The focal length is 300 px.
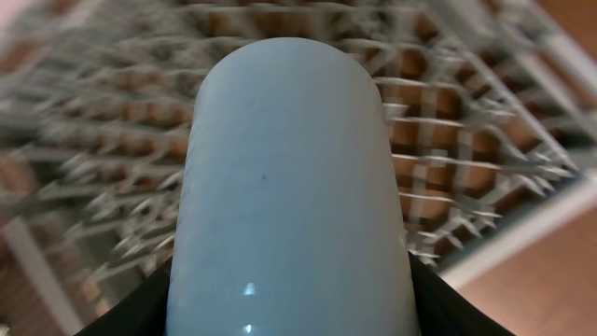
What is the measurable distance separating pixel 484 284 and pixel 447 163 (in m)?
0.127

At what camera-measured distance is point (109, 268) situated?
1.199 feet

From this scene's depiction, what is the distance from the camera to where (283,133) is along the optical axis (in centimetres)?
7.3

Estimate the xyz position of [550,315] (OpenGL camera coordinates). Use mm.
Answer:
(246, -144, -289)

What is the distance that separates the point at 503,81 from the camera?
0.275 meters

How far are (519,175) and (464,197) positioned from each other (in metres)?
0.050

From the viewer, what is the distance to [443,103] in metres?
0.300

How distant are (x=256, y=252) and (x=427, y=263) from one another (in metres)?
0.294

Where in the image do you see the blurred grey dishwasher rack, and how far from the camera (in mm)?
(467, 141), 296 mm

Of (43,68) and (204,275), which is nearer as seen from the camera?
(204,275)

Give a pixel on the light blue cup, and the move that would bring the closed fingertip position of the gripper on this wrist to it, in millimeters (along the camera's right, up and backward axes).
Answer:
[289,177], offset (-1, 32, 26)

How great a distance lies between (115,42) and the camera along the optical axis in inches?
15.10

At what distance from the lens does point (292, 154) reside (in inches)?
2.78

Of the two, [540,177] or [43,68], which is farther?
[43,68]

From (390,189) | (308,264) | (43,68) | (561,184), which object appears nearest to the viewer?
(308,264)

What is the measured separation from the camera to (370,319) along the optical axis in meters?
0.062

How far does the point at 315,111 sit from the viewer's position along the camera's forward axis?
0.252ft

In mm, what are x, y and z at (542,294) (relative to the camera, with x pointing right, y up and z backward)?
(239, -124, -290)
